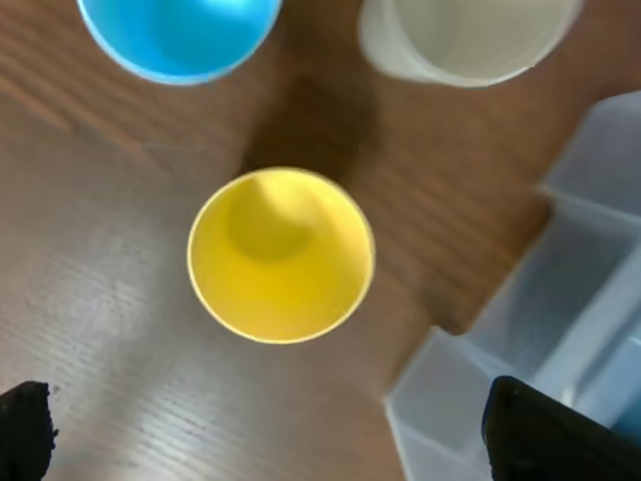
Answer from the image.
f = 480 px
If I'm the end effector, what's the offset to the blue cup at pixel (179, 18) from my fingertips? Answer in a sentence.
Along the gripper's own axes, the blue cup at pixel (179, 18) is offset from the fingertips by 4.1 cm to the left, 6.6 cm up and 20.6 cm forward.

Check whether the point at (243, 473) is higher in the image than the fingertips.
No.

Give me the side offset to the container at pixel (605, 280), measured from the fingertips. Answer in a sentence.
Compared with the fingertips, the container at pixel (605, 280) sits off to the side by 15.5 cm to the right.

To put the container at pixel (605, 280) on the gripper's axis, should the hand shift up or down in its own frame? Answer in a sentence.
In the gripper's frame, the vertical direction toward the container at pixel (605, 280) is down.

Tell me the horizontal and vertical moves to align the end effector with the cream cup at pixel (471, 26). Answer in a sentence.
In the plane at right angles to the fingers, the tool must move to align with the cream cup at pixel (471, 26) by 10.5 cm to the right and 6.3 cm up.

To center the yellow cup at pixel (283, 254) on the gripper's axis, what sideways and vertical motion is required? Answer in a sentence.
In the gripper frame, pointing the fingers straight at the yellow cup at pixel (283, 254) calls for a shift of 1.5 cm to the right and 6.0 cm down.

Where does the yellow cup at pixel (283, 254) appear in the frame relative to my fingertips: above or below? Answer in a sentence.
The yellow cup at pixel (283, 254) appears above the fingertips in the frame.

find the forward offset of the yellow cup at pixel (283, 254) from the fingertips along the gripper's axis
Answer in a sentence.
The forward offset of the yellow cup at pixel (283, 254) from the gripper's fingertips along the gripper's axis is 17.6 cm.

